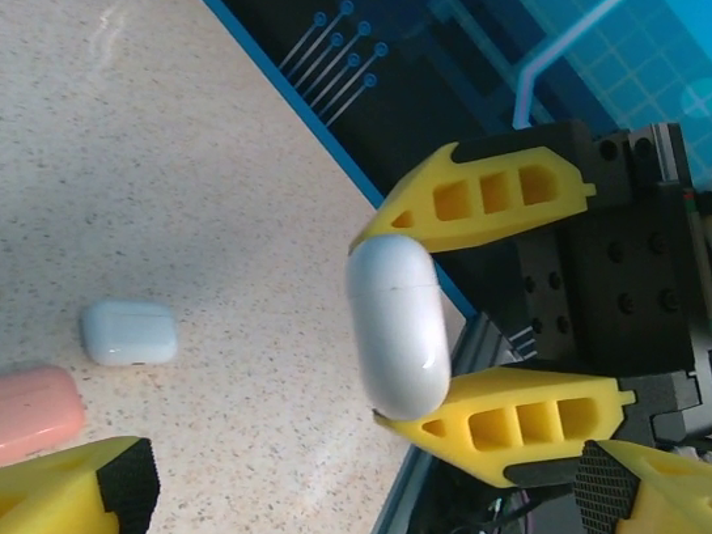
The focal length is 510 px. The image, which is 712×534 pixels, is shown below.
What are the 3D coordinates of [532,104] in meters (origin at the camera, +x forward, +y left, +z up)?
(0.651, -0.225, 0.208)

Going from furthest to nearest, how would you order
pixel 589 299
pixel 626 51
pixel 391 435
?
1. pixel 626 51
2. pixel 391 435
3. pixel 589 299

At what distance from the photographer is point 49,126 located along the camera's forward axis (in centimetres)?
39.8

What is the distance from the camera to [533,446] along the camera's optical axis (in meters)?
0.134

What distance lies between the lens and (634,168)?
0.491 feet

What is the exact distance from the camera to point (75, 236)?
360mm

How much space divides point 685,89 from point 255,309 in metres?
0.544

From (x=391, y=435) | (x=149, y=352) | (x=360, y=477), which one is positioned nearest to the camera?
(x=149, y=352)

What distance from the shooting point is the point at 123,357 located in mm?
318

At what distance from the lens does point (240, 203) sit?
51.0 centimetres

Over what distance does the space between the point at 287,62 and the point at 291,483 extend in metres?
0.606

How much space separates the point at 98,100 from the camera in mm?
452

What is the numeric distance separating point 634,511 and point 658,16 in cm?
65.8

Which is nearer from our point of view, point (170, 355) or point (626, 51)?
point (170, 355)

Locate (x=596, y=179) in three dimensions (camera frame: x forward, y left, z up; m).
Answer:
(0.139, -0.066, 0.024)

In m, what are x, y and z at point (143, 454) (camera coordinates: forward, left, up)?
(0.087, 0.037, -0.033)

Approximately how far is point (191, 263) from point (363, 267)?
1.107 ft

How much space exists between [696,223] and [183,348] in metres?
0.327

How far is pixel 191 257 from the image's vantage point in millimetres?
425

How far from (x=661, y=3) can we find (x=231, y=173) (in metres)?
0.510

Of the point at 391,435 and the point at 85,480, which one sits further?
the point at 391,435

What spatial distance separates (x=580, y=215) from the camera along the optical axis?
0.151 m
